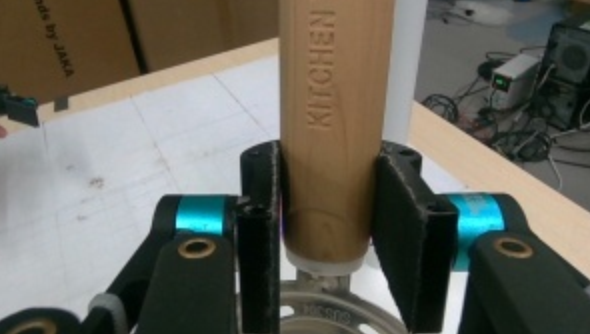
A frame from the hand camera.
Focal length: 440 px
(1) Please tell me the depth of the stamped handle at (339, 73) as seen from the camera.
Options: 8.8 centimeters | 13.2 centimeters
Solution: 8.8 centimeters
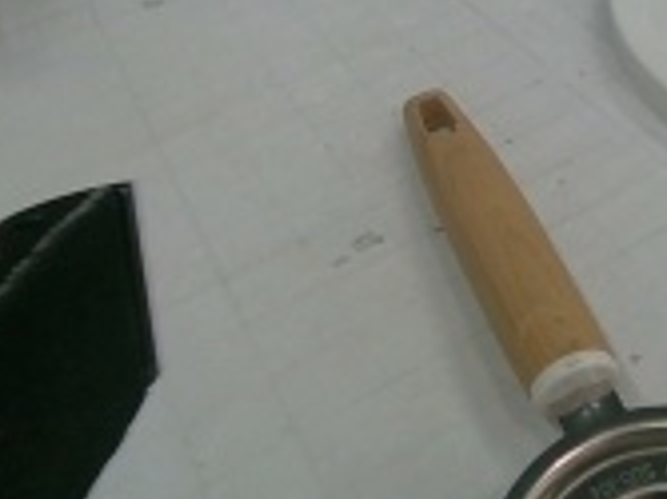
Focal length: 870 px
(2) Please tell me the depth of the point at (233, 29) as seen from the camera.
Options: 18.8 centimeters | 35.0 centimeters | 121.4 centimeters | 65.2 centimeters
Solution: 35.0 centimeters
